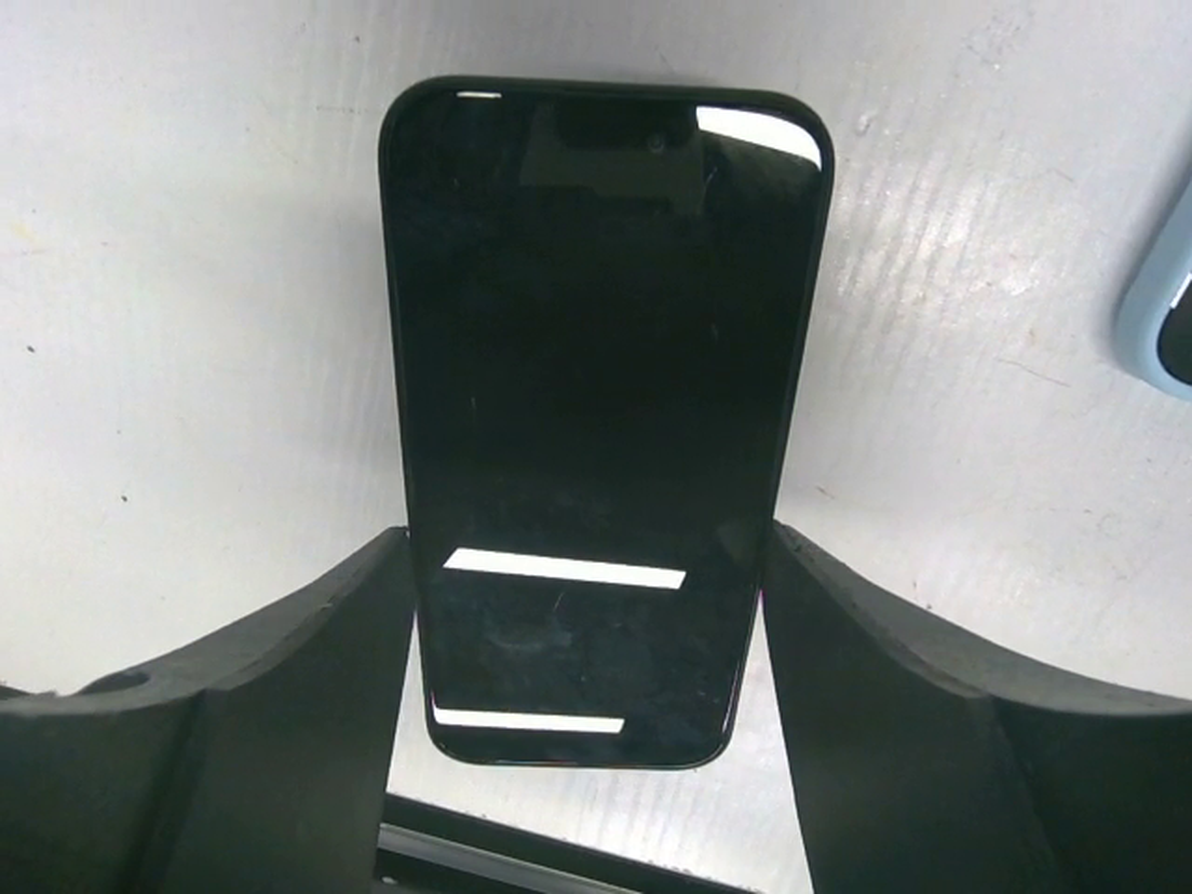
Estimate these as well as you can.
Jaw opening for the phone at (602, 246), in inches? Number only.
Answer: 2.9
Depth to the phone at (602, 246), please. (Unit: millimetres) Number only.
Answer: 122
